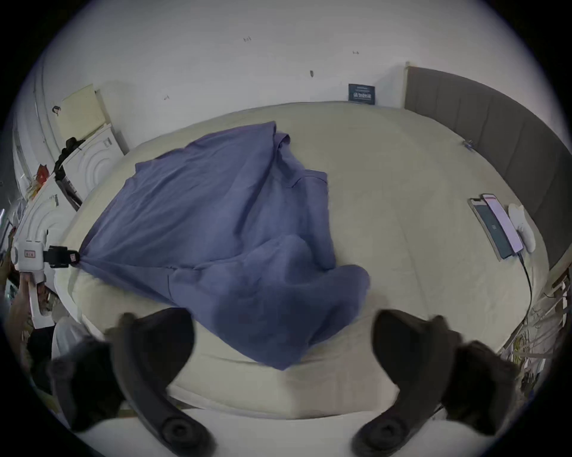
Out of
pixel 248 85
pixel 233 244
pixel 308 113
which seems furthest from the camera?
pixel 248 85

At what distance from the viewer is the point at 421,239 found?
0.536ft

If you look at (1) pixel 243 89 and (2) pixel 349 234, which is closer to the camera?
(2) pixel 349 234

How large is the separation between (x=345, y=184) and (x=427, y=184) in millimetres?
161

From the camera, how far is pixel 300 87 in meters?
0.774

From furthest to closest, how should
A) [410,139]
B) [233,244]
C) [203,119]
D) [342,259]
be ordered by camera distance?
[203,119] → [410,139] → [233,244] → [342,259]

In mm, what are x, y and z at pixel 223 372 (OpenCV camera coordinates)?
(-58, 132, 111)

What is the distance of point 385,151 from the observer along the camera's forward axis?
29.1 centimetres

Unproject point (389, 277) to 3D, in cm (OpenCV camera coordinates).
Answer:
(10.3, 4.8, 14.4)

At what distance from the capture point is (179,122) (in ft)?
2.942

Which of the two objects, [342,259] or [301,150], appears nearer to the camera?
[342,259]

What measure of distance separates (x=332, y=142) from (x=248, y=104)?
862 mm

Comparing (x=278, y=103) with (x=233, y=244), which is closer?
(x=233, y=244)

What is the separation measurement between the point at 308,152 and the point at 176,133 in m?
0.803

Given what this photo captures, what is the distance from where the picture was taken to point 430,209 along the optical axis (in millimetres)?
188

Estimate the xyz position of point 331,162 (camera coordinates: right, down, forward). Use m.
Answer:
(0.077, -0.113, 0.269)

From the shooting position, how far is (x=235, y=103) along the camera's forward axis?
843mm

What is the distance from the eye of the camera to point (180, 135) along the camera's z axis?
60.6 cm

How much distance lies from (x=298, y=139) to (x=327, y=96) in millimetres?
798

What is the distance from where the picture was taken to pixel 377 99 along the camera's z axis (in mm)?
772

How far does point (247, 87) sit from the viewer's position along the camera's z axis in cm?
76.9

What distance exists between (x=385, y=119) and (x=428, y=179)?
401 mm

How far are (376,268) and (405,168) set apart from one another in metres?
0.222
